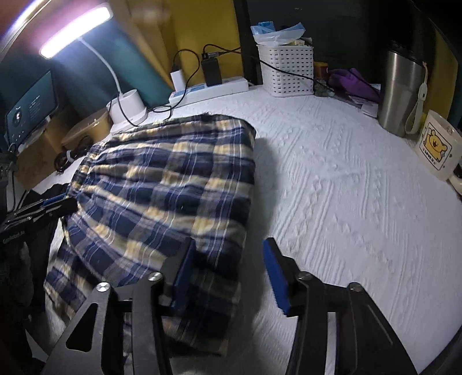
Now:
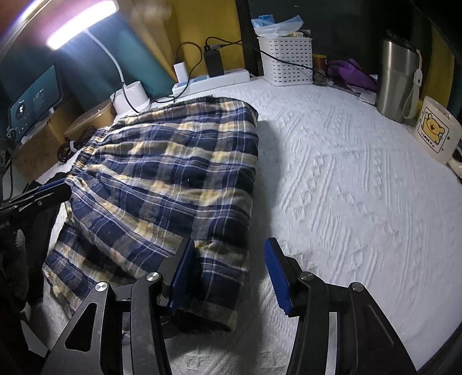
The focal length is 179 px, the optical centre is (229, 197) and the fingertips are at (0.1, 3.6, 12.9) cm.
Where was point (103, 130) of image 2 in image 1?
[97, 146]
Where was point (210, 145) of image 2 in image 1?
[206, 171]
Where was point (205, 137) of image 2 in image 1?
[201, 160]
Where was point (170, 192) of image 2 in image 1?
[164, 219]
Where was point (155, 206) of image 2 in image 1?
[147, 228]
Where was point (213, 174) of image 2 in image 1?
[207, 202]
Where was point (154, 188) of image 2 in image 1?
[149, 214]
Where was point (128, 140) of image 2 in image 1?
[122, 162]
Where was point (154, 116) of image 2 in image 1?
[149, 134]
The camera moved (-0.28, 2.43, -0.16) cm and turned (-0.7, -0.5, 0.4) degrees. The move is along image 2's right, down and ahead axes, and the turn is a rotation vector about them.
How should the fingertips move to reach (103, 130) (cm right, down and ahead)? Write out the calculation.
In image 1: (97, 146)
Lens distortion: too large to triangulate
Estimated depth ≈ 20.5 cm
Right of the camera ≈ -19.1 cm
Down from the camera ≈ -10.1 cm
Offset = (right, down, depth) − fingertips = (-19.1, -10.1, 20.5) − (0.1, 3.6, 12.9) = (-19.2, -13.7, 7.6) cm
Between the fingers? no
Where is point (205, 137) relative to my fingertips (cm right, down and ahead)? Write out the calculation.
In image 1: (201, 160)
Lens distortion: too large to triangulate
Estimated depth ≈ 17.1 cm
Right of the camera ≈ -2.4 cm
Down from the camera ≈ -6.0 cm
Offset = (right, down, depth) − fingertips = (-2.4, -6.0, 17.1) − (0.1, 3.6, 12.9) = (-2.5, -9.6, 4.2) cm
Between the fingers? no
